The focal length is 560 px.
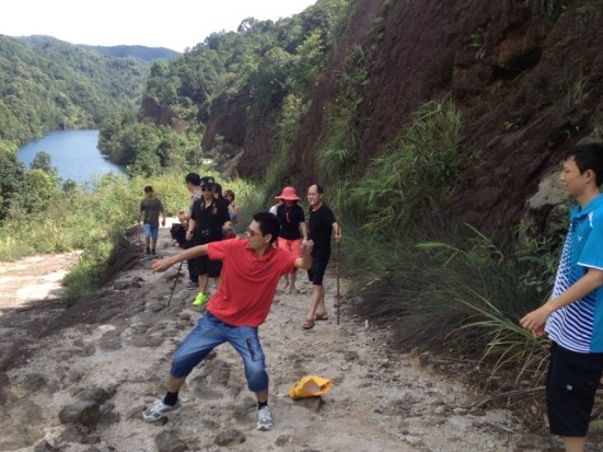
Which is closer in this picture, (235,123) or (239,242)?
(239,242)

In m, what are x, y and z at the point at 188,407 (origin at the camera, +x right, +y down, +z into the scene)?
(-0.90, 1.45, 4.38)

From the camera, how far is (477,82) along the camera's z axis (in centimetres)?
821

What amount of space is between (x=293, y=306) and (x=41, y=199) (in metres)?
24.9

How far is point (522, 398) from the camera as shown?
3.97 metres

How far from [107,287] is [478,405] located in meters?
7.16

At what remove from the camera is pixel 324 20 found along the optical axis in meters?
33.7

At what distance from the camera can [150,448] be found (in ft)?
12.5

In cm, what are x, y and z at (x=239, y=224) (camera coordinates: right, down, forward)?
(-155, -2, 1388)

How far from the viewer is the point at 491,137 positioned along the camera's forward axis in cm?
707

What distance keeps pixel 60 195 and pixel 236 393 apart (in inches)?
1084

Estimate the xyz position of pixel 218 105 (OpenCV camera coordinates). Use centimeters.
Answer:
(-625, -902, 4221)

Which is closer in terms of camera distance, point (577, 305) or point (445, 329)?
point (577, 305)

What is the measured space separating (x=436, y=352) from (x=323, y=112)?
906 centimetres

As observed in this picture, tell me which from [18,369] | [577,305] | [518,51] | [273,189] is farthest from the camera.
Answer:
[273,189]

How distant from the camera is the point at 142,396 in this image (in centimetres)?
463

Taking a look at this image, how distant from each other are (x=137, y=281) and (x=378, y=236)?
13.3 ft

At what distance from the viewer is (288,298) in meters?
7.59

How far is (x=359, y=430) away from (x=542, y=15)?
604 centimetres

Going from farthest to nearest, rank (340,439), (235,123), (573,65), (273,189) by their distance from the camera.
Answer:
(235,123) → (273,189) → (573,65) → (340,439)

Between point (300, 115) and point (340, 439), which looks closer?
point (340, 439)

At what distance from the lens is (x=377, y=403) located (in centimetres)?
433

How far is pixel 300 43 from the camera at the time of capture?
3045 cm
